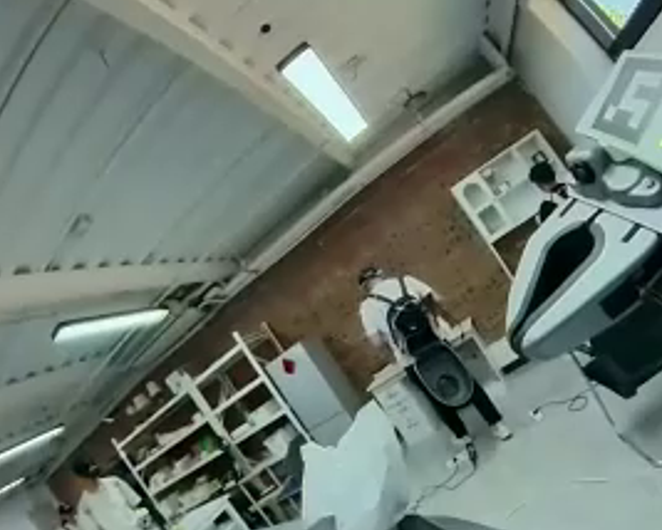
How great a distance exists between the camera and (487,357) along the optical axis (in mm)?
4778

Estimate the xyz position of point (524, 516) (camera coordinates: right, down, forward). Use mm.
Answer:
(1389, 1785, 2092)

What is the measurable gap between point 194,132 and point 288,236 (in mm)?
2468

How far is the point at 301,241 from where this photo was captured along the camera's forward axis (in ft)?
20.335

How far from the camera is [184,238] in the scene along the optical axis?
4.951m

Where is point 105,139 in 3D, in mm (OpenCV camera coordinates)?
(-1770, -1029, 2777)

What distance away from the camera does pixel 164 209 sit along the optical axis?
409.9cm

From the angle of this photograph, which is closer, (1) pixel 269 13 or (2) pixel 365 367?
(1) pixel 269 13

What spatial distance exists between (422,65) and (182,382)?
6018 mm

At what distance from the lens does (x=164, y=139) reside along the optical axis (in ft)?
10.596

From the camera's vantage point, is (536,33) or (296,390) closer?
(536,33)

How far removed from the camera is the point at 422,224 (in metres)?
5.635

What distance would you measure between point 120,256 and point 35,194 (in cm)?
165.2

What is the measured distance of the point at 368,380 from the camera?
5.851 m

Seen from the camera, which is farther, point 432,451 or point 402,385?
point 402,385

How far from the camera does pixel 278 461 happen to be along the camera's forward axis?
538.6cm

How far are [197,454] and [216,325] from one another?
8.127ft

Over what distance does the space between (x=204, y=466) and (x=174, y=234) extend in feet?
14.514

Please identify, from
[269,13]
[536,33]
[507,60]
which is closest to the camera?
[269,13]

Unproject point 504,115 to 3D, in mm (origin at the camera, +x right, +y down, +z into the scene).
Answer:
(2518, -2321, 5212)

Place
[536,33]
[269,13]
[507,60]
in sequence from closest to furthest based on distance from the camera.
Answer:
[269,13] → [536,33] → [507,60]

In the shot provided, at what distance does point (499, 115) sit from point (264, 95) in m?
3.803

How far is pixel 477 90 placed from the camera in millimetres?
4818
